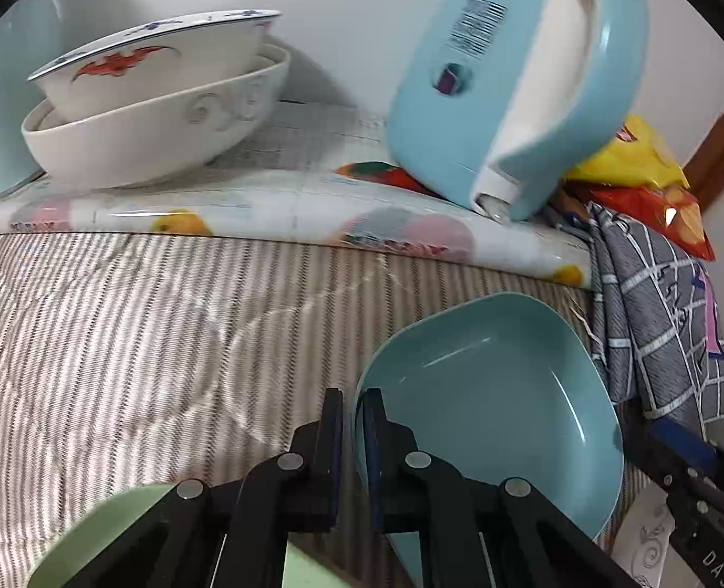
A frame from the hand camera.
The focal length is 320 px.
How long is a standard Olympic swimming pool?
50 metres
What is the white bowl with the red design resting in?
Another white bowl
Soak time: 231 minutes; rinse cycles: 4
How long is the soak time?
231 minutes
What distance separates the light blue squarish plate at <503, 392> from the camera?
About 15 cm.
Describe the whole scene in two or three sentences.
A black two-fingered gripper hovers over a striped, quilted cloth, close to a rounded-square blue plate, with part of a pale green dish at the lower left. Behind them, a printed cover holds stacked white bowls and a light blue kettle. Colourful packets and a folded grey checked cloth are at the right.
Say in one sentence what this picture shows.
A black gripper reaches over a striped, quilted cloth with dishes on it, while other kitchen items stand behind.
